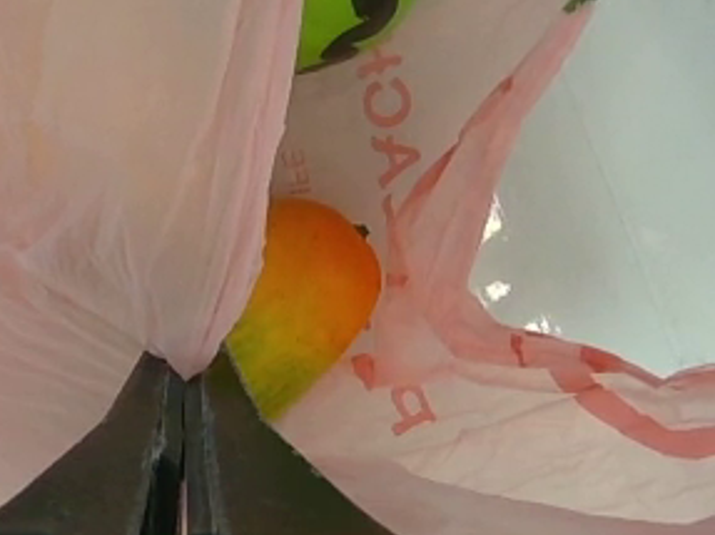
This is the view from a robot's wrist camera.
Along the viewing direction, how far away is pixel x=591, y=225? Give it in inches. Its depth is about 14.0 in.
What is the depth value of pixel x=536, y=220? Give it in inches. 13.9 in or so.
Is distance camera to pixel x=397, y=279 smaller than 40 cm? yes
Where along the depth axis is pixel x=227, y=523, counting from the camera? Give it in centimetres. Depth: 8.2 cm.
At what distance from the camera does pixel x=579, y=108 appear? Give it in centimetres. Around 35.3 cm.
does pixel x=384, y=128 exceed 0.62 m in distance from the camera no
